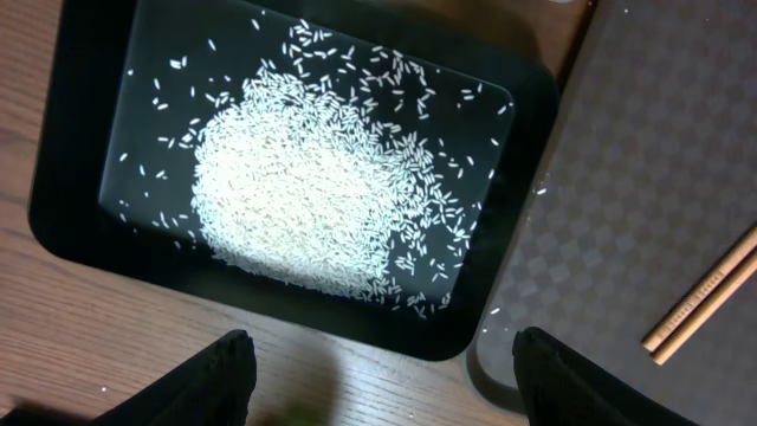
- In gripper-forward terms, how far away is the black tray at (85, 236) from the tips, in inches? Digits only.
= 5.6
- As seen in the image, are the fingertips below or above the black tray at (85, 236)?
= Below
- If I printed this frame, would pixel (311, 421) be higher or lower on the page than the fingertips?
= Lower
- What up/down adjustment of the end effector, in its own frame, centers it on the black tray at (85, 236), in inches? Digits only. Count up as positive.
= -1.9
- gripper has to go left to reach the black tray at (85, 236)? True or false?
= True
